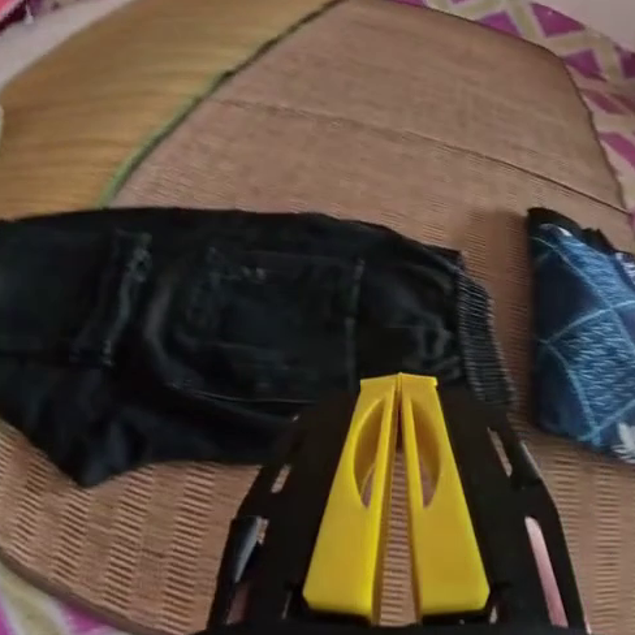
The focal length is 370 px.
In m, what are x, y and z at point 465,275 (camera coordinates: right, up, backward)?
(0.154, 0.049, -0.369)

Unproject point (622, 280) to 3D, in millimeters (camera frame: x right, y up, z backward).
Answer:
(395, 67, -375)

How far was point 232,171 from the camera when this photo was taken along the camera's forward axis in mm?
504

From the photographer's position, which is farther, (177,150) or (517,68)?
(517,68)

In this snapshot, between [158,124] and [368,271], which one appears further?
[158,124]

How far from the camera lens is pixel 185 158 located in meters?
0.52

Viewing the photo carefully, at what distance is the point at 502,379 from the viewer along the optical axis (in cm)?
31.3

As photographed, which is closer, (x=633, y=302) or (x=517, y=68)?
(x=633, y=302)

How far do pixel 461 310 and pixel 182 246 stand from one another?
1.007 feet

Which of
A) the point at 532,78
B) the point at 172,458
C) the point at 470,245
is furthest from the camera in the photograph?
the point at 532,78

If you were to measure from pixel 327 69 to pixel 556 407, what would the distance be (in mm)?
767

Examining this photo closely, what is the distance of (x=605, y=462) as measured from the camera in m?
0.29

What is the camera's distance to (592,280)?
0.35 meters

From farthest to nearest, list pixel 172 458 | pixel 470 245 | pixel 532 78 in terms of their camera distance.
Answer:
pixel 532 78 > pixel 470 245 > pixel 172 458

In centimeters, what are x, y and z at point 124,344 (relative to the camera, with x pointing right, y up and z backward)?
(-19.4, -2.0, -35.0)

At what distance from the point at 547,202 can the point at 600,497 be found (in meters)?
0.46

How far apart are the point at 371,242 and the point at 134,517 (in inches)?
14.15

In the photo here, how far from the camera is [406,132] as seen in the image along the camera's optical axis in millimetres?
578

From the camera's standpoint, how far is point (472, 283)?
14.37 inches

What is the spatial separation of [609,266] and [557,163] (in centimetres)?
30.1

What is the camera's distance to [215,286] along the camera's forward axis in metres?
0.38

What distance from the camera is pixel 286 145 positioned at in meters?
0.54

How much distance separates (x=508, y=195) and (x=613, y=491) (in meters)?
0.45
